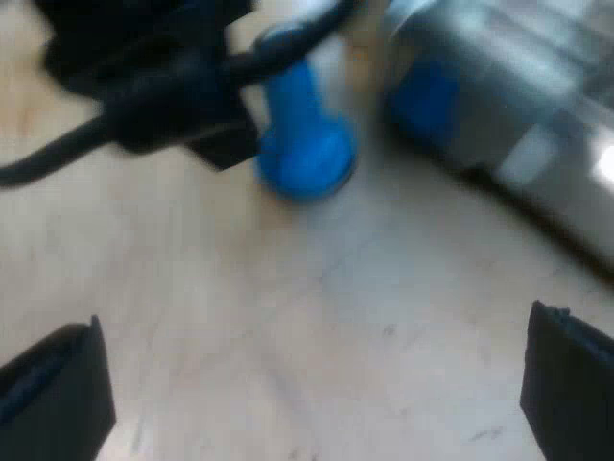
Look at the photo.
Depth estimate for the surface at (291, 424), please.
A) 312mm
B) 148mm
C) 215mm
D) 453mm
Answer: C
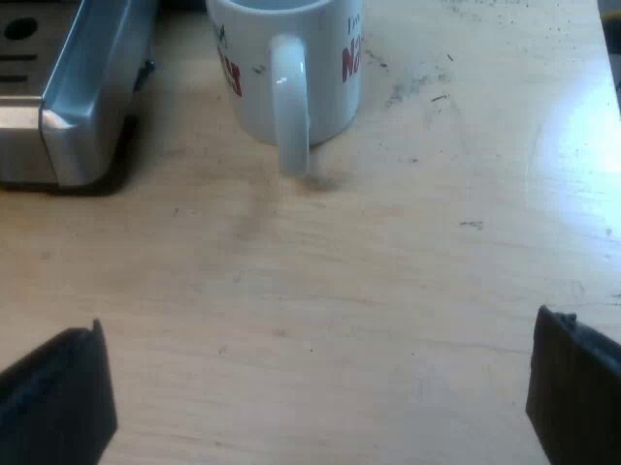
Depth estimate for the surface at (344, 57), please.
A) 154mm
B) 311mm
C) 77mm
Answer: B
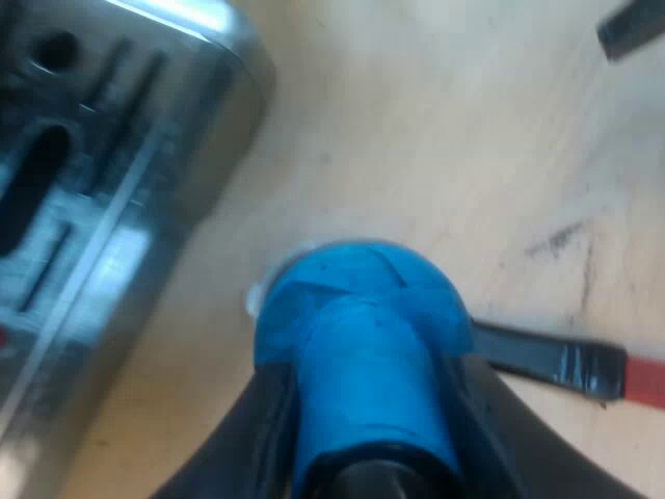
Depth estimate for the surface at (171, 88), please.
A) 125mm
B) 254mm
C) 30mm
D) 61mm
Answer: B
